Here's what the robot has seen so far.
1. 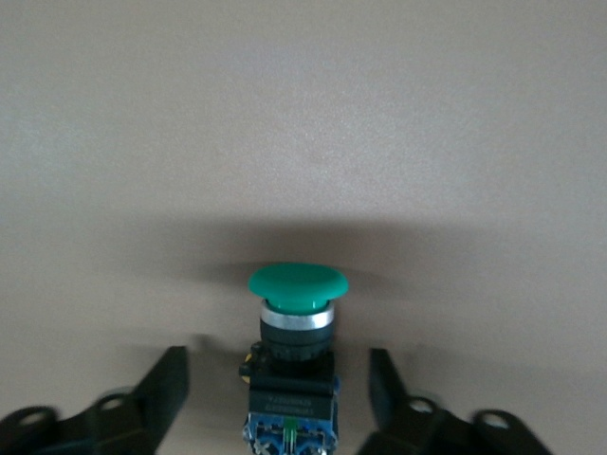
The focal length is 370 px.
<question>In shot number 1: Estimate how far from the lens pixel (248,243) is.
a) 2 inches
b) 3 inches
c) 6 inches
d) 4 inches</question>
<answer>c</answer>
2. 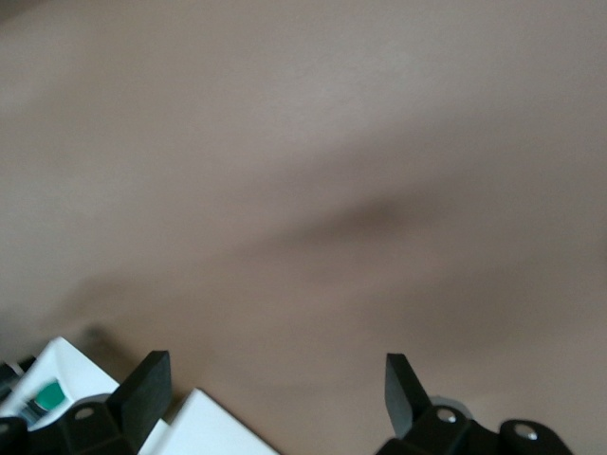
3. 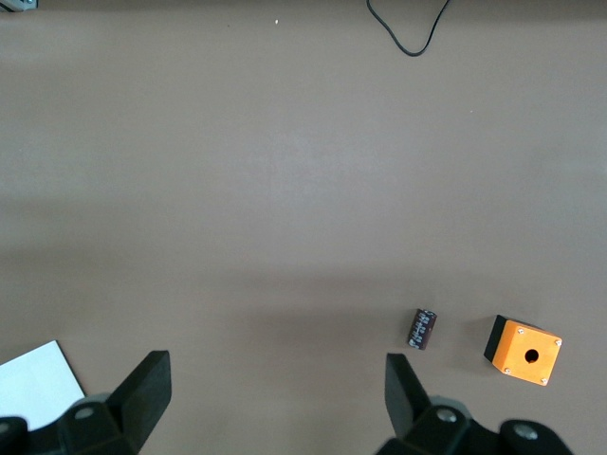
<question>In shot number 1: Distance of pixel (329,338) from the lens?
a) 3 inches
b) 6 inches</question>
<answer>b</answer>
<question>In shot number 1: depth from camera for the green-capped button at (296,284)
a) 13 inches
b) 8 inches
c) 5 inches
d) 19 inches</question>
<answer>c</answer>
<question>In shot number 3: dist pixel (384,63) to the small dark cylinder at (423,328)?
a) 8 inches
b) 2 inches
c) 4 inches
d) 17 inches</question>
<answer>d</answer>
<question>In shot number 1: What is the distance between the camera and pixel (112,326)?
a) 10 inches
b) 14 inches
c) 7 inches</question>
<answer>c</answer>
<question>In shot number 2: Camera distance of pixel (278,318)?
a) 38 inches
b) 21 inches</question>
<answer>b</answer>
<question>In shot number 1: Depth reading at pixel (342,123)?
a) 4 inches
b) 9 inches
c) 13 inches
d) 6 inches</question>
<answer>d</answer>
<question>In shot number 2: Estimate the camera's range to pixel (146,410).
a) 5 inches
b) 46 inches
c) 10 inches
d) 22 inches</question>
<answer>a</answer>
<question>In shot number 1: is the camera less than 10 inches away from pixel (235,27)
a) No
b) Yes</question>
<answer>b</answer>
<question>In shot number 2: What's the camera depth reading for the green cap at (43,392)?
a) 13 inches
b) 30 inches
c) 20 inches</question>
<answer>c</answer>
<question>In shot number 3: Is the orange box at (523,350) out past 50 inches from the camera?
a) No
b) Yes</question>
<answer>a</answer>
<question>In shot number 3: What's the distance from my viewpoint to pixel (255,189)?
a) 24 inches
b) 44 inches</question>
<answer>a</answer>
